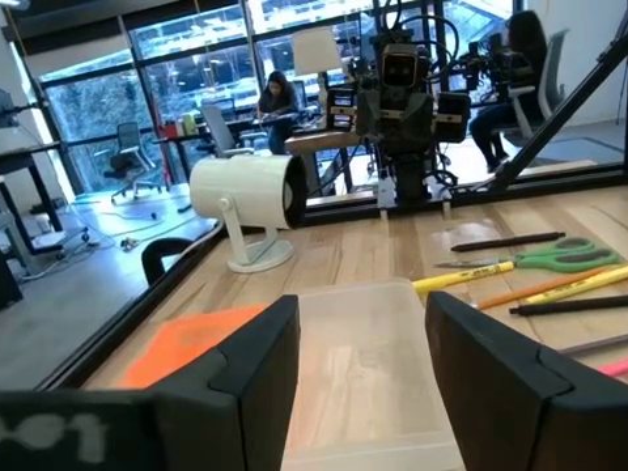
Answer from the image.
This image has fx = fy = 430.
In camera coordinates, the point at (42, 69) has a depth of 4674 mm.
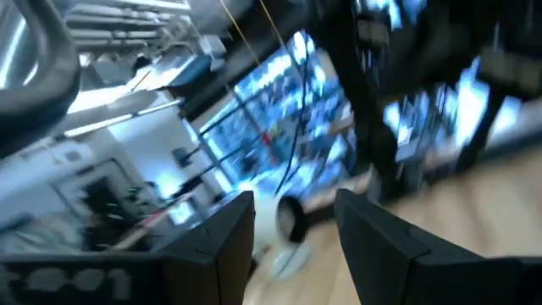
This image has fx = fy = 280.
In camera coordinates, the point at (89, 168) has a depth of 3449 mm.
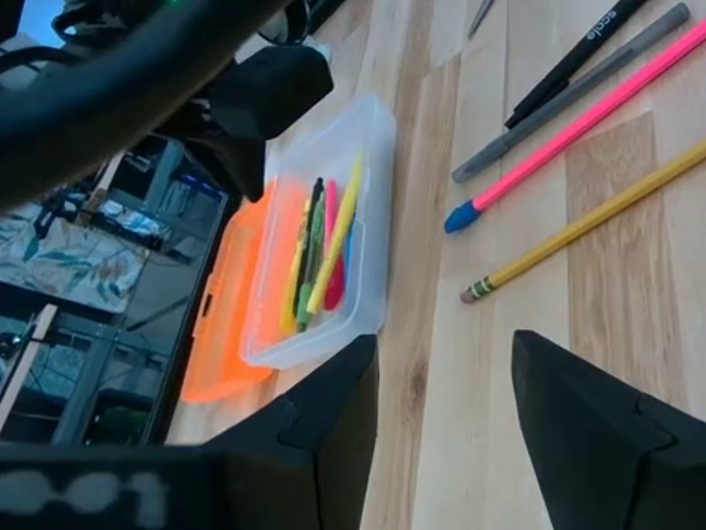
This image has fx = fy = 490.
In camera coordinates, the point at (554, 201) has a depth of 246 mm.
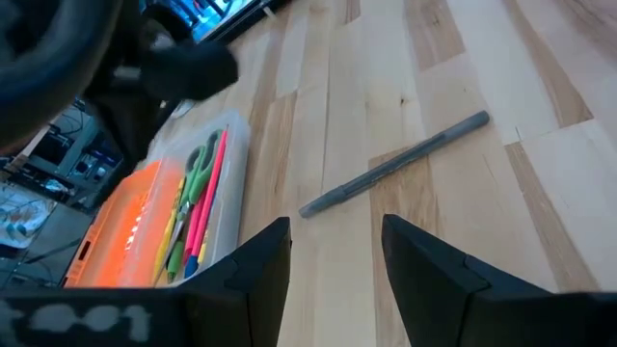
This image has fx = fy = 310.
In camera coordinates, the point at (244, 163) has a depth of 346 mm.
